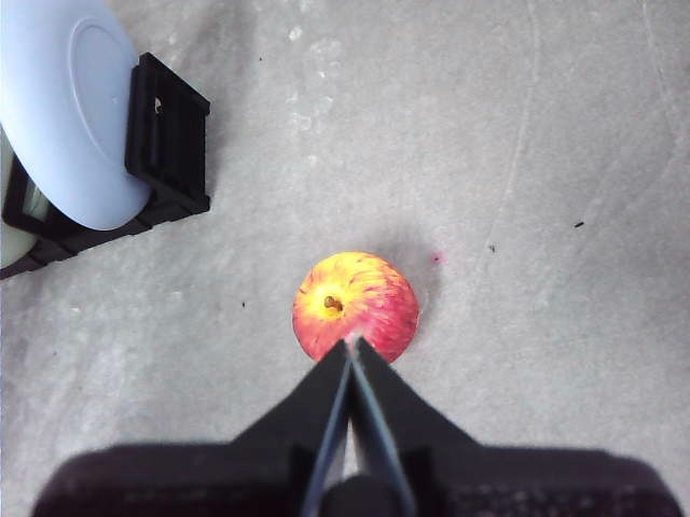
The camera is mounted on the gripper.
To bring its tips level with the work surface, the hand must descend 189 mm.
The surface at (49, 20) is 168 mm above the work surface.
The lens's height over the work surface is 312 mm.
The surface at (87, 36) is 133 mm above the work surface.
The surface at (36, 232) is 45 mm above the work surface.
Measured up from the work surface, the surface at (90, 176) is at 112 mm.
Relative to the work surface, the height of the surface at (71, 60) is 146 mm.
